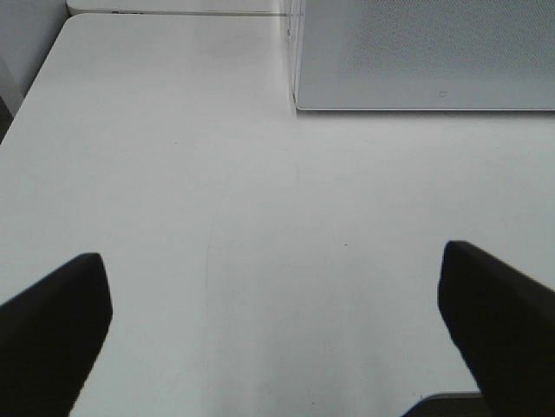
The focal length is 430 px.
Measured in 3D, the distance from the spot at pixel x=308, y=134 to the spot at pixel x=376, y=99 is 98 millimetres.
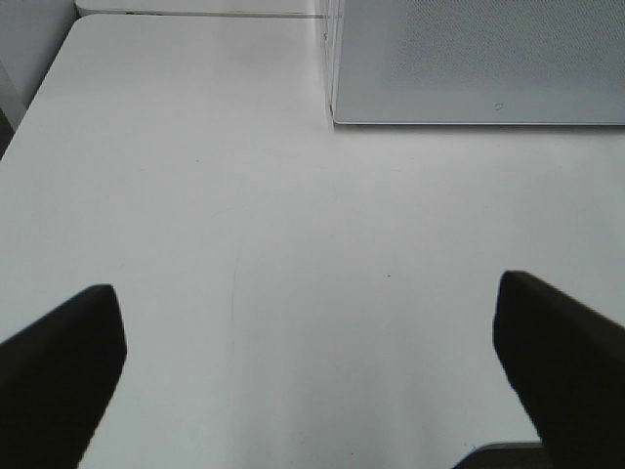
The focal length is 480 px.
Measured in 3D, the distance from the spot at pixel x=596, y=32 to the spot at pixel x=497, y=362 is 338 millimetres.
